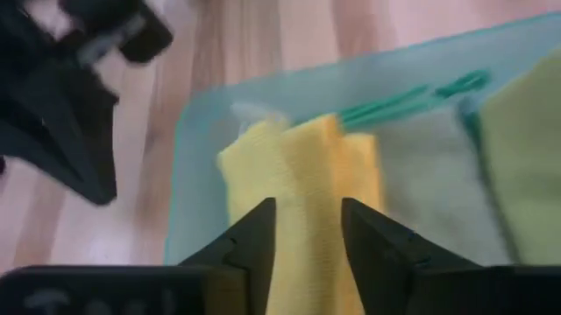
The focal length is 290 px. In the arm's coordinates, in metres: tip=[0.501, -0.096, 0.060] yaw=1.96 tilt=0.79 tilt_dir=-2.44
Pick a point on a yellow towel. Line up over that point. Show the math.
Yellow towel: pixel (302, 176)
Spot straight below the gripper: (321, 220)
Gap right in the picture ≈ -0.008 m
Gap up in the picture ≈ 0.020 m
Picture right, in the arm's axes = (cos(yaw), sin(yaw)) = (cos(1.96), sin(1.96)) = (-0.379, 0.925)
Picture up, in the arm's axes = (-sin(yaw), cos(yaw)) = (-0.925, -0.379)
Move = gap right × picture right + gap up × picture up = -0.008 × (-0.379, 0.925) + 0.020 × (-0.925, -0.379) = (-0.015, -0.015) m
New position = tip + move = (0.501, -0.096) + (-0.015, -0.015) = (0.486, -0.111) m
Length of the move = √((-0.015)² + (-0.015)²) = 0.021 m
Lined up to begin with (within 0.02 m)? 0.021 ≥ 0.02, so no
